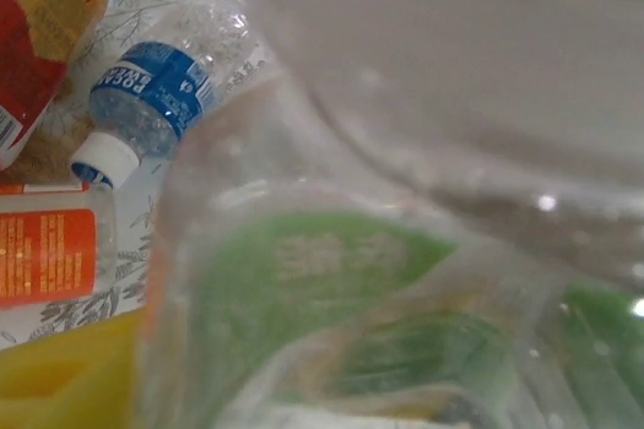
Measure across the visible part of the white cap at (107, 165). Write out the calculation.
Actual span ≈ 2.9 cm
Opposite edges: (82, 143), (124, 179)
Apparent span = √((124 − 82)² + (179 − 143)²) = 55 px
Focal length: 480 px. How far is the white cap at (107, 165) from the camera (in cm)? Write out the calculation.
Distance = focal length × actual span ÷ apparent span = 480 × 2.9 ÷ 55 = 25.3 cm
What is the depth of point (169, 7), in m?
0.389
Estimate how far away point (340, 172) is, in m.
0.248
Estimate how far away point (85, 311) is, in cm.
26.3
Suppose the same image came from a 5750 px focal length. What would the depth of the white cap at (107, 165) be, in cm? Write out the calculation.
Distance = focal length × actual span ÷ apparent span = 5750 × 2.9 ÷ 55 = 303.2 cm
